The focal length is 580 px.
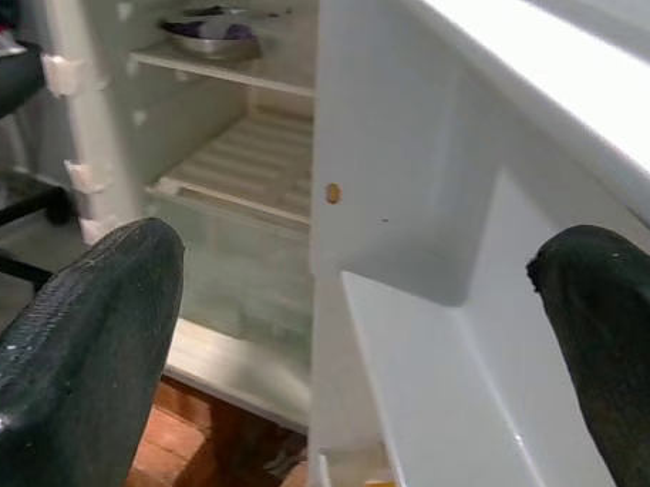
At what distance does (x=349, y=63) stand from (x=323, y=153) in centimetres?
6.2

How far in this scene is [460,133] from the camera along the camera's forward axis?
12.91 inches

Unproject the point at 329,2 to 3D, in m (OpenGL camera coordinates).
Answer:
(0.002, 0.133, -0.311)

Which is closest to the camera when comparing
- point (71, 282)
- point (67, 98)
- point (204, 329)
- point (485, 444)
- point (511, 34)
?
point (71, 282)

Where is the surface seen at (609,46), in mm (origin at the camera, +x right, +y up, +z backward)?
(70, 48, -139)

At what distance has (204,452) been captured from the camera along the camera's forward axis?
0.873 m

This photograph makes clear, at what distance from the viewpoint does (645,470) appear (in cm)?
7.6

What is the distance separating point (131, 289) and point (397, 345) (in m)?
0.286

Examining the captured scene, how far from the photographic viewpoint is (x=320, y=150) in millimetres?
365

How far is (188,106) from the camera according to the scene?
807 millimetres

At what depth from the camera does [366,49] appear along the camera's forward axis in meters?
0.319

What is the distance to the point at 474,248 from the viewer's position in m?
0.343

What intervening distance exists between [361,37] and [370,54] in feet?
0.035

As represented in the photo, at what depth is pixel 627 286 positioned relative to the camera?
0.078 metres

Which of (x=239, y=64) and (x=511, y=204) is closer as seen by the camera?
(x=511, y=204)

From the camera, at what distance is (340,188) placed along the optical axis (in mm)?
376

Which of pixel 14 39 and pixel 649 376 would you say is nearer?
pixel 649 376

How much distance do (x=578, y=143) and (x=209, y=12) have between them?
0.711m

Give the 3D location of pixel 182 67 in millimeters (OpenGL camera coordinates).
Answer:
(-164, 201, -647)

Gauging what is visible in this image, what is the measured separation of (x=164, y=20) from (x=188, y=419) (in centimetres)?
57.8

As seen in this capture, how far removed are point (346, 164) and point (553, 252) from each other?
273 millimetres

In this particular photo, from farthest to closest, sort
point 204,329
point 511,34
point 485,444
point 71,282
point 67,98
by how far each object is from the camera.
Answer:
point 204,329 > point 67,98 > point 485,444 > point 511,34 > point 71,282

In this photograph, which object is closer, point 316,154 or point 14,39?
point 316,154
